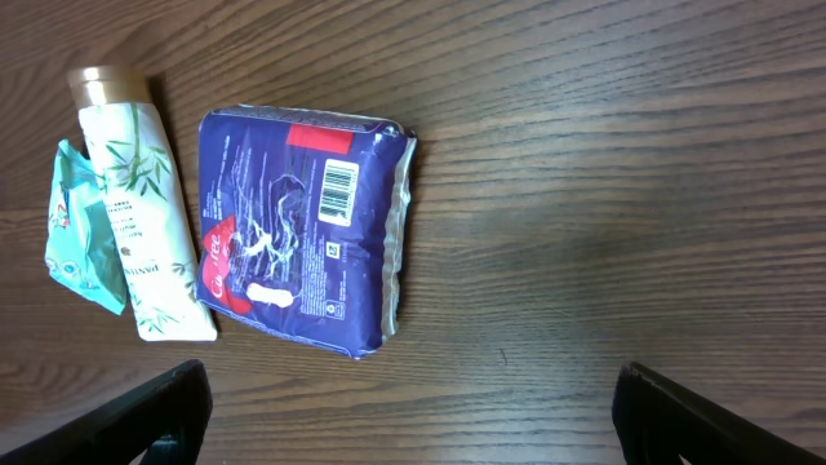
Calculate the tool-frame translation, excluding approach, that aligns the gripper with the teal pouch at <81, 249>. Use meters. Left by 0.264 meters, down by 0.081 meters.
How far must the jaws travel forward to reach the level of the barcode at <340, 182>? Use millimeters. 136 millimeters.
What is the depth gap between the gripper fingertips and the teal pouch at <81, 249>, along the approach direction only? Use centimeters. 22.2 centimeters.
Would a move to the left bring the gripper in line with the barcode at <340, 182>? Yep.
